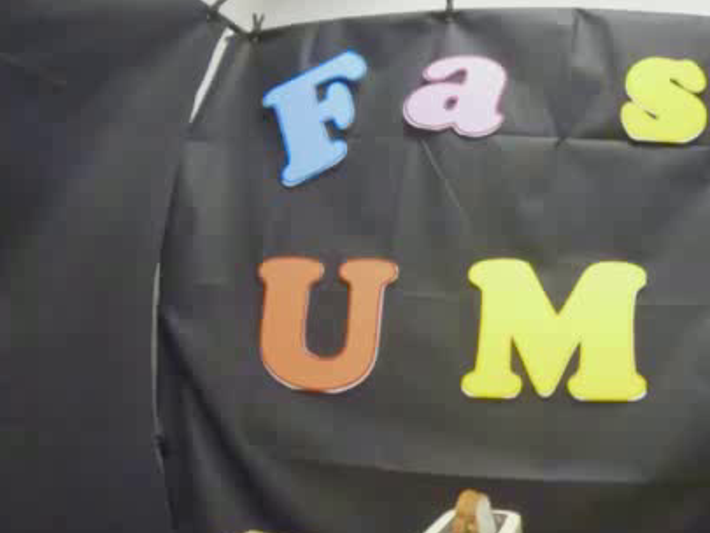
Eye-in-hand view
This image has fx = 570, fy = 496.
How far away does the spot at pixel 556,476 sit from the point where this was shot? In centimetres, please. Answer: 91.1
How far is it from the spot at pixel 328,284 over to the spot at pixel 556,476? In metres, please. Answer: 0.635
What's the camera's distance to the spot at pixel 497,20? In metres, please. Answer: 1.300
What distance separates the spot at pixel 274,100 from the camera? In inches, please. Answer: 58.7
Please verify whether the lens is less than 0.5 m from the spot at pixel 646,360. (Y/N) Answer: N
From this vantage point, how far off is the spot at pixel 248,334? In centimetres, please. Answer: 128.1
